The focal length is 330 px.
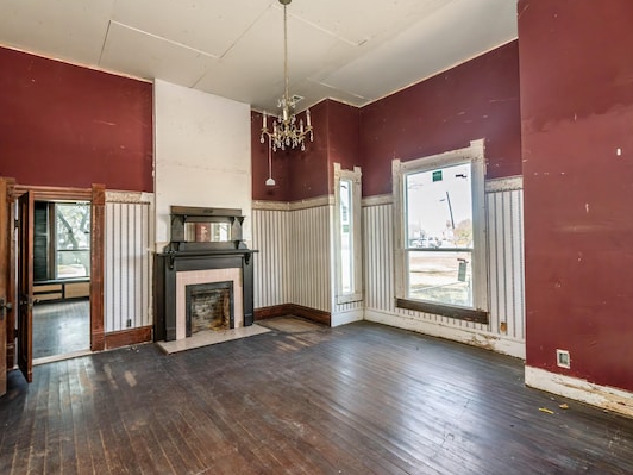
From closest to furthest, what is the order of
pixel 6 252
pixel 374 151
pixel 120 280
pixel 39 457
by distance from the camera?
1. pixel 39 457
2. pixel 6 252
3. pixel 120 280
4. pixel 374 151

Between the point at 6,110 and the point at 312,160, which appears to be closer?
the point at 6,110

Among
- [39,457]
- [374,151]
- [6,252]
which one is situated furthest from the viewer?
[374,151]

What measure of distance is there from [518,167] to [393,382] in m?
2.95

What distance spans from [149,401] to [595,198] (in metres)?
4.43

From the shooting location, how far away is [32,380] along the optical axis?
351cm

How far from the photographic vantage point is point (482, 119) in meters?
4.50

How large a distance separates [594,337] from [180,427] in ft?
11.9

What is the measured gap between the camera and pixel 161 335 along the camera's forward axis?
484 centimetres

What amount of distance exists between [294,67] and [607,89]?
351cm

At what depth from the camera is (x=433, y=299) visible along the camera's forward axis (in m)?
5.06

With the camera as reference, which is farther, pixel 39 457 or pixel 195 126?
pixel 195 126

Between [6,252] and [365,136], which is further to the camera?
[365,136]

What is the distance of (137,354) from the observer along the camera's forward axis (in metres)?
4.33

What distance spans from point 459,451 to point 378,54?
4.50 m

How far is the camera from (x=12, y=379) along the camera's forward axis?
356cm

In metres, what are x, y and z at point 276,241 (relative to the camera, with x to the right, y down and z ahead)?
(-0.78, 0.07, 6.42)

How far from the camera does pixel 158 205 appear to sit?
4912mm

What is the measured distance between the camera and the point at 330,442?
2470mm

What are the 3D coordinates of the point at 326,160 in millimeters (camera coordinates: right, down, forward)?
(163, -1333, 5740)

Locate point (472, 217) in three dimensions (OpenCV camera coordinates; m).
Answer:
(2.10, -0.27, 4.59)

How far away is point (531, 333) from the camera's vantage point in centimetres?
341

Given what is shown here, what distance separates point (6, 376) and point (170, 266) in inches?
83.6
